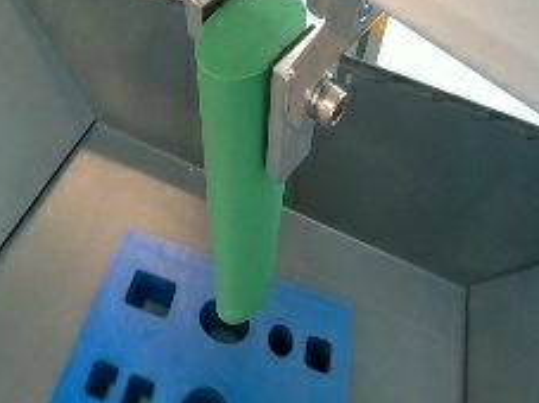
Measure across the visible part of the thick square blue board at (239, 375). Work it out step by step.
Physical size ≈ 23.7 cm
Endpoints: (66, 364), (348, 382)
Apparent size = √((348 - 66)² + (382 - 364)²) = 283 px
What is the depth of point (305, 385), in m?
0.31
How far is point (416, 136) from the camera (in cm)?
35.7
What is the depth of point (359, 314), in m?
0.39
